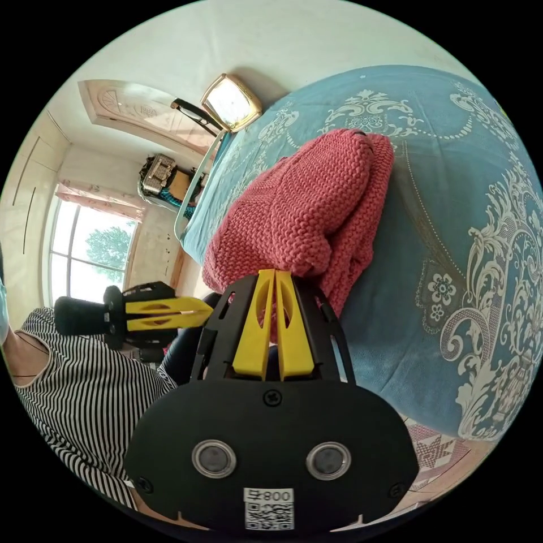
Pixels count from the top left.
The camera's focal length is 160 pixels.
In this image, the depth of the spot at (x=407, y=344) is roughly 6 inches.
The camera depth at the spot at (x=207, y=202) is 31 inches.
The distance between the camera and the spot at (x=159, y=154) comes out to 56 inches.
